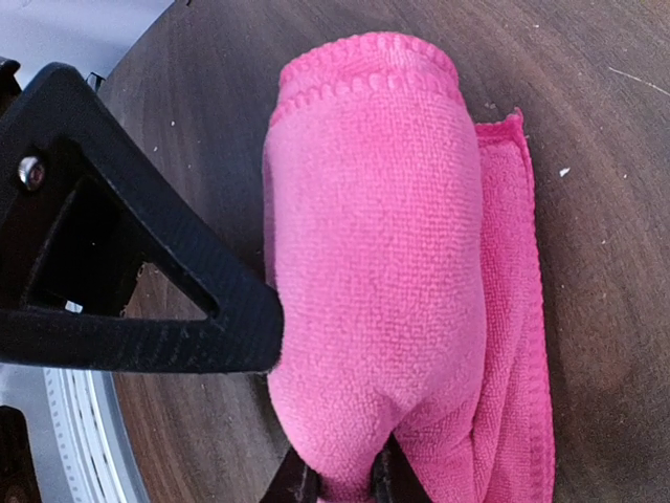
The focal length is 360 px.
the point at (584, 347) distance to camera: 9.5 cm
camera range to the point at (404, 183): 7.0 cm
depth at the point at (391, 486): 6.1 cm
